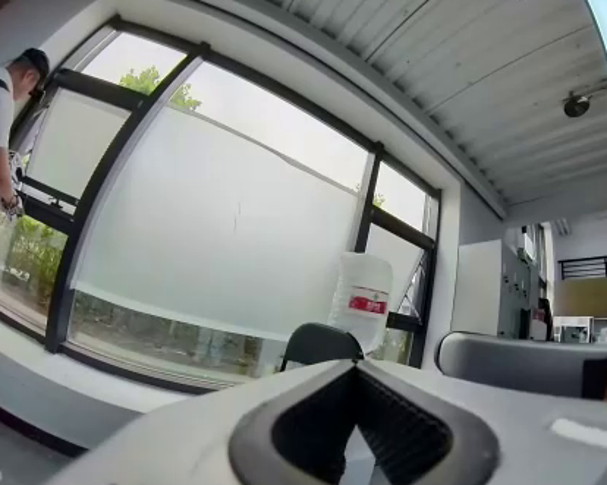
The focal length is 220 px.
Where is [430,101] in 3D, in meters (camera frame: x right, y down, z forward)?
(0.993, -1.202, 1.469)

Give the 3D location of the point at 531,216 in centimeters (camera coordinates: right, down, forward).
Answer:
(274.7, -36.9, 182.3)

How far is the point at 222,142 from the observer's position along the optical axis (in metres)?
1.370

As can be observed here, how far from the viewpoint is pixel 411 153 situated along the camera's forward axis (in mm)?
1749

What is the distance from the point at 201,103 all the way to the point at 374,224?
153.6cm

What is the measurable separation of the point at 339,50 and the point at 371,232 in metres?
1.395

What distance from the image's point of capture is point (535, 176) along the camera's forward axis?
1533mm

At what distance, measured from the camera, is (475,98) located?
1240mm

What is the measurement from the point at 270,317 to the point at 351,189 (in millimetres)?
1102

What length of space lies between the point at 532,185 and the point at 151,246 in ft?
11.487

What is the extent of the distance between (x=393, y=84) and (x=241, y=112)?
118.8 cm

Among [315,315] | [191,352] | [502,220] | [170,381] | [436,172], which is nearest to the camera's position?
[170,381]

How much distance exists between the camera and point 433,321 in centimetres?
163.3

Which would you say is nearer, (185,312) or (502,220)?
(185,312)

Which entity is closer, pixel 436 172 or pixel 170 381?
pixel 170 381

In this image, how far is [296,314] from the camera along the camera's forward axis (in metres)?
1.388

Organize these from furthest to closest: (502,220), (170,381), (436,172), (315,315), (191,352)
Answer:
(502,220) → (436,172) → (315,315) → (191,352) → (170,381)

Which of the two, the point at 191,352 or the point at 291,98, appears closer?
the point at 191,352

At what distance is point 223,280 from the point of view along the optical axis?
49.97 inches

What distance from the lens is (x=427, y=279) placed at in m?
1.799

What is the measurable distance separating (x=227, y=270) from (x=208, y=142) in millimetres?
800

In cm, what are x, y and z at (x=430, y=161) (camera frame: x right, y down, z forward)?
(113.5, -76.7, 175.4)

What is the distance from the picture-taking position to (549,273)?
3.856 metres
